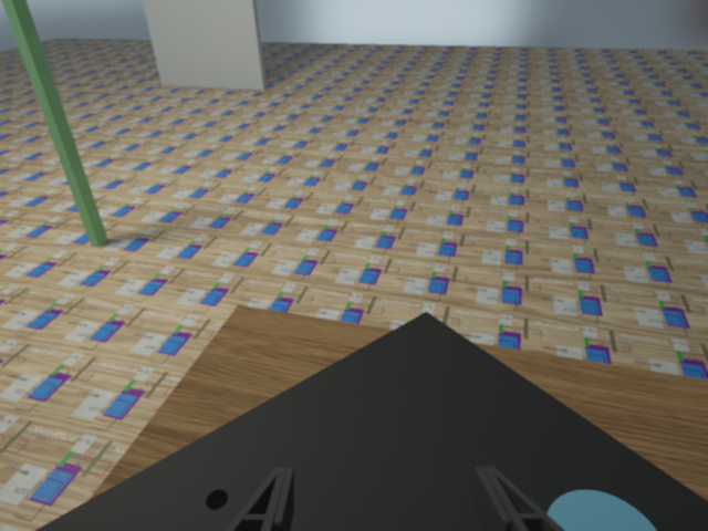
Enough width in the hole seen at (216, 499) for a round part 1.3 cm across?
no
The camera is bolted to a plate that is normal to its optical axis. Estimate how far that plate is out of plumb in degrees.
33
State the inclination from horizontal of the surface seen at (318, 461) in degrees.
0
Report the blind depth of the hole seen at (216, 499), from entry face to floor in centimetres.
0.5
